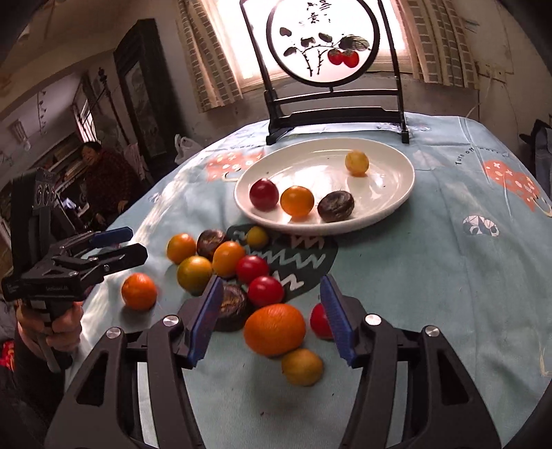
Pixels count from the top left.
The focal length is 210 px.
Prompt: How far into the scene is point <287, 241>, counting from the camera? Give it in millimetres. Roughly is fine. Number only.
Response: 241

Prompt: How far into the scene is point <132, 225>, counting from the camera? Give it in millimetres. Roughly is fine. Number only.
Response: 394

Prompt: How far into the scene is point <279, 133>, counting from the camera? Give it in millimetres. Roughly is fine. Number only.
Response: 566

Prompt: How far into the scene is point <174, 284>, counting from the camera? Give it in millimetres. Roughly is fine. Number only.
Response: 233

